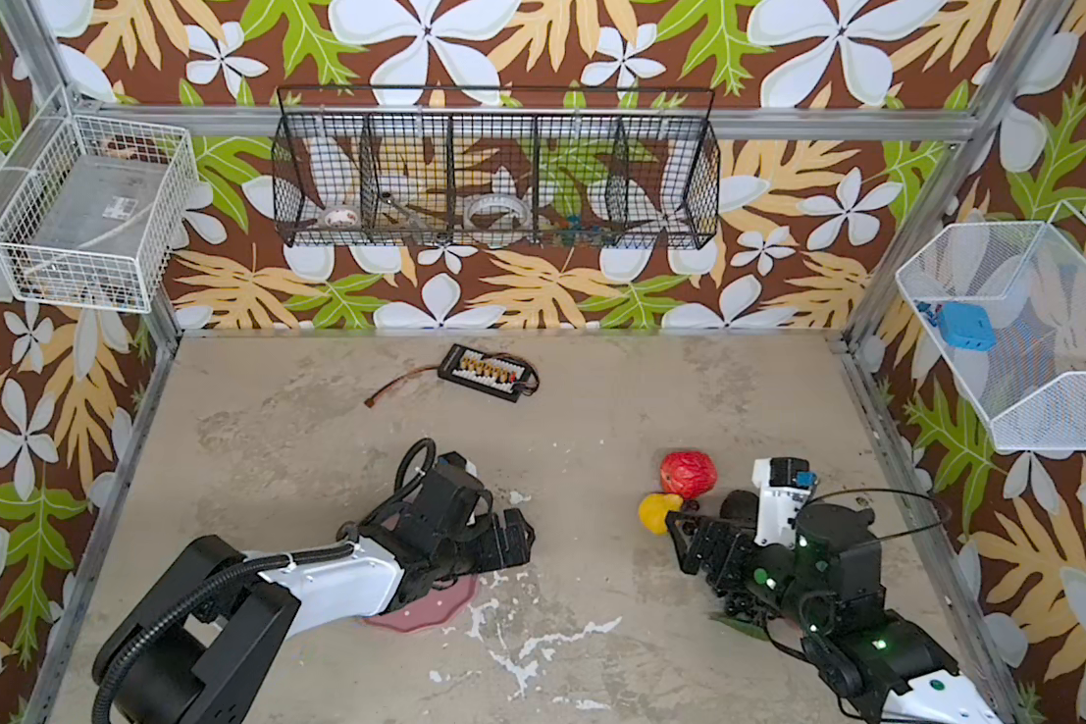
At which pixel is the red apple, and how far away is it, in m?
(692, 474), 0.981 m
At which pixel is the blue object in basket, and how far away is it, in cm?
(963, 325), 87.2 cm
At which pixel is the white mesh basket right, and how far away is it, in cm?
(1084, 349), 79.4 cm
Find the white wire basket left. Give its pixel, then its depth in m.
(81, 212), 0.866 m
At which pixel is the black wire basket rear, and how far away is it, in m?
(368, 166), 0.972 m
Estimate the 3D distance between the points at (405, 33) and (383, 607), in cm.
66.8
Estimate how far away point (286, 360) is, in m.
1.199
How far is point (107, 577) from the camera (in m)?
0.957
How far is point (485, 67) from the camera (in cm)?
89.8
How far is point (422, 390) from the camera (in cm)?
114.8
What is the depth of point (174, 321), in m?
1.227
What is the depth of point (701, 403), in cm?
113.3
